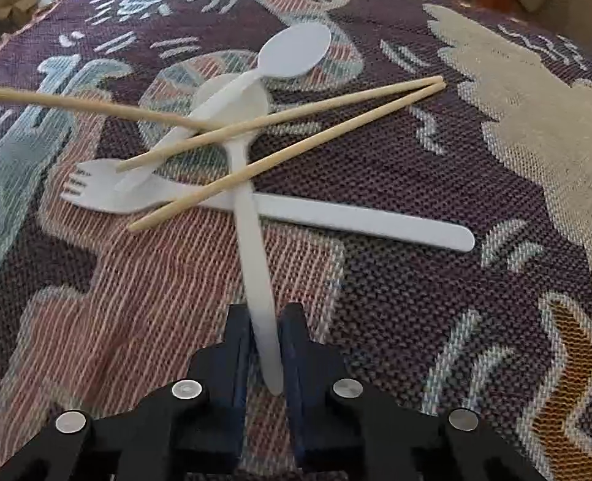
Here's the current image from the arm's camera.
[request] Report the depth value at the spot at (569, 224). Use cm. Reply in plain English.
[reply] The spot at (569, 224) sits 15.2 cm from the camera.
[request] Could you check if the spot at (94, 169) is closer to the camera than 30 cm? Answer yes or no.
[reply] Yes
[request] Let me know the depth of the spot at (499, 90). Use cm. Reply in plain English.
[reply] The estimated depth of the spot at (499, 90) from the camera is 20.3 cm.
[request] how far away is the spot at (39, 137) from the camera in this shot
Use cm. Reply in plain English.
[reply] The spot at (39, 137) has a depth from the camera of 17.9 cm.
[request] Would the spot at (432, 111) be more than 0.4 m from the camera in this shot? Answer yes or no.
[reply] No
